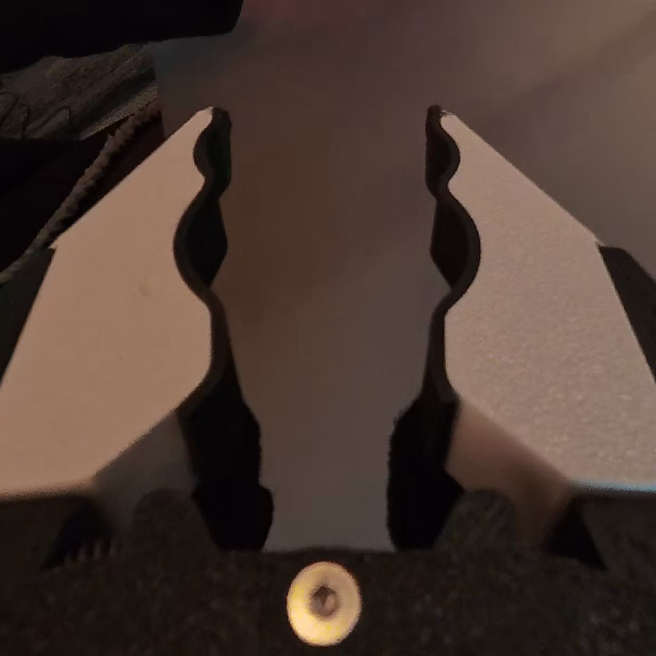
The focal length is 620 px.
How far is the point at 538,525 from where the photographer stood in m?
0.073

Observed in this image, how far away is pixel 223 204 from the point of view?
0.995 feet

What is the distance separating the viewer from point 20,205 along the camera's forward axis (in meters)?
0.404

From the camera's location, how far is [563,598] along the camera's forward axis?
57 millimetres

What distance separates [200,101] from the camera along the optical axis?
0.341 m

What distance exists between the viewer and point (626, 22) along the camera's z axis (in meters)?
0.222

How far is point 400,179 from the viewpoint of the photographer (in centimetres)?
25.5
